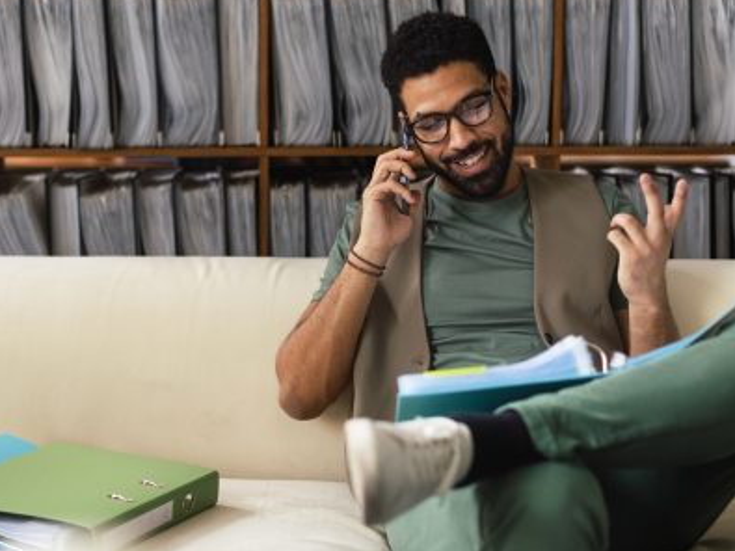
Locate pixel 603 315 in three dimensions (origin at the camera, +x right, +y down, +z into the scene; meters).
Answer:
(0.40, 0.07, 1.50)

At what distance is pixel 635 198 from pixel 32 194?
1411 mm

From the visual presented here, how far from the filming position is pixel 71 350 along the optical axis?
5.39 ft

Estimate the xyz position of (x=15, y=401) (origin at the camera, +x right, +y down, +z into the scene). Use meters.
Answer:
(-0.65, 0.23, 1.64)

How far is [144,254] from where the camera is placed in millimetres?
2110

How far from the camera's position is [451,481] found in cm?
90

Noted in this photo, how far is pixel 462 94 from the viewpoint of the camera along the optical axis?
4.87 ft

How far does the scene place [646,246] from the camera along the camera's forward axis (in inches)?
52.6

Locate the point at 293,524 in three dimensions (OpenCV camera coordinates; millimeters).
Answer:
(-114, 380, 1365)

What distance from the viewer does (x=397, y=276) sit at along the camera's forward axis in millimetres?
1538

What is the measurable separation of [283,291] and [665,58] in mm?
1021

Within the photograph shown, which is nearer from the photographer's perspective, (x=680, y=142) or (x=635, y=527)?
(x=635, y=527)

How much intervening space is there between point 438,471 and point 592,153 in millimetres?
1284

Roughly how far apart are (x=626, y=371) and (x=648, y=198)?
40cm

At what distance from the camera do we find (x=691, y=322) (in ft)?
5.25

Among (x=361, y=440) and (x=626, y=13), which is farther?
(x=626, y=13)

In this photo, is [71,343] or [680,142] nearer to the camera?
[71,343]

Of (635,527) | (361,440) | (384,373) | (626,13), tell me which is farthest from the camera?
(626,13)

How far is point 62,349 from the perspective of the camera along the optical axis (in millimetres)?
1645

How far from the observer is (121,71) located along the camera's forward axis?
2.00 meters

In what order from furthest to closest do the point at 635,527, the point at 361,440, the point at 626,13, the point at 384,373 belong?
the point at 626,13 → the point at 384,373 → the point at 635,527 → the point at 361,440

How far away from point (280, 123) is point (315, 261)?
439mm

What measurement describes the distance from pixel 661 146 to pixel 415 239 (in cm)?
76
